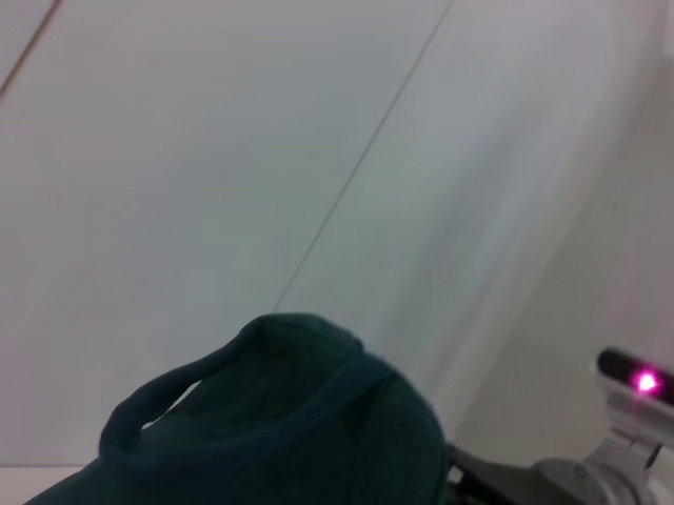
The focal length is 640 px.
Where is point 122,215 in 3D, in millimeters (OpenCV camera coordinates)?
(-139, -27, 434)

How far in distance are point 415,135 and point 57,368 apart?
0.427m

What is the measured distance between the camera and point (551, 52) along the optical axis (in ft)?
2.910

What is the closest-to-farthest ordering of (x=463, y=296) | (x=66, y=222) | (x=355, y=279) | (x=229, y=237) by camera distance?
(x=66, y=222) < (x=229, y=237) < (x=355, y=279) < (x=463, y=296)

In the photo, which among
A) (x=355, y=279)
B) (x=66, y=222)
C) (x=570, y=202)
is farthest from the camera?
(x=570, y=202)

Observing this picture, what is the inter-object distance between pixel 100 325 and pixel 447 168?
0.476 meters

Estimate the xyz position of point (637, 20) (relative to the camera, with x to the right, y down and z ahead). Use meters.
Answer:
(0.544, -0.415, 1.144)

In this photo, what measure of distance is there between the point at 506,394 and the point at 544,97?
71.0 cm

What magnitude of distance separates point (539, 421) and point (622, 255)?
402mm

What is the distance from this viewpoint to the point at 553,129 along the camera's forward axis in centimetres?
103.2

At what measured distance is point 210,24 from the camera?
1.386ft

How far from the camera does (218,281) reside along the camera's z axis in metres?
0.541

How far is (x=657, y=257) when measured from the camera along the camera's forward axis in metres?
1.383

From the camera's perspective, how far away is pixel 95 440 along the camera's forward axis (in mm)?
513

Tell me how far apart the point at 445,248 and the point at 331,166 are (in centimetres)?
34.8

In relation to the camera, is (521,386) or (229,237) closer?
(229,237)

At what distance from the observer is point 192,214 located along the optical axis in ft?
1.583

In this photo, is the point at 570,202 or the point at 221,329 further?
the point at 570,202

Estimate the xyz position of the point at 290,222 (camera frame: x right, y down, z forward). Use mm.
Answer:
(-36, -30, 584)

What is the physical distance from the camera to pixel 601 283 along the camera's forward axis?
4.600 feet

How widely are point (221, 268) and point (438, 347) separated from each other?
59.6cm

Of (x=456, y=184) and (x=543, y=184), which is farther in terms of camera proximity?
(x=543, y=184)

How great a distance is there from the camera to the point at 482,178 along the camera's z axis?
34.97 inches
